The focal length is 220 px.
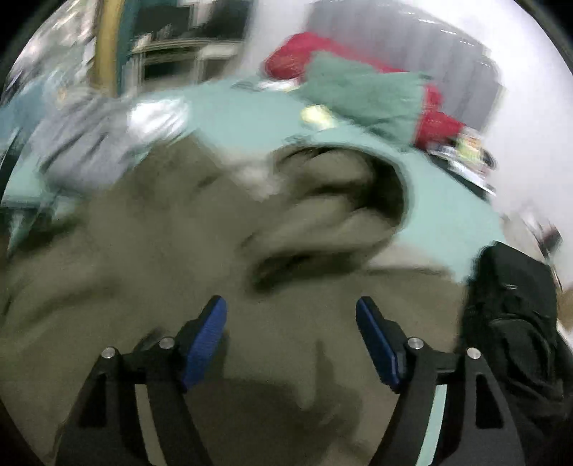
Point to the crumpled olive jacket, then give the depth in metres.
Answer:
(143, 258), 0.194 metres

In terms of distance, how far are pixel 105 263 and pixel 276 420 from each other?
0.220 metres

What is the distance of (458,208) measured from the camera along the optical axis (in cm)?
48.8

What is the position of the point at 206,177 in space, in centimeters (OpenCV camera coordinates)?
(-11.8, -8.9, 29.2)

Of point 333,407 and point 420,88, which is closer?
point 333,407

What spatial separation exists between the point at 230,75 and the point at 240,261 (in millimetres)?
1920

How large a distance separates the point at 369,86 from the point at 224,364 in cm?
92.0

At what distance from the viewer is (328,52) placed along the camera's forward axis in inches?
31.10

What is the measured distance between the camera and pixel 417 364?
6.1 cm

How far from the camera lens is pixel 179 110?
15.52 inches

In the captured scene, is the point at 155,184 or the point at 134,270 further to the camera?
the point at 155,184

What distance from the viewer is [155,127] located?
1.102 ft

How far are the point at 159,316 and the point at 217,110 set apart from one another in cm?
60.7

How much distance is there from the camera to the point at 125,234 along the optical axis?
202mm

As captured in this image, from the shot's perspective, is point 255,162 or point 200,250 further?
point 255,162

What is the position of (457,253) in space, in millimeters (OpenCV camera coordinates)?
(328, 27, 346)

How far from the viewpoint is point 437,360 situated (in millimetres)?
62

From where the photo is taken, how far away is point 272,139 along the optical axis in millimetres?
466
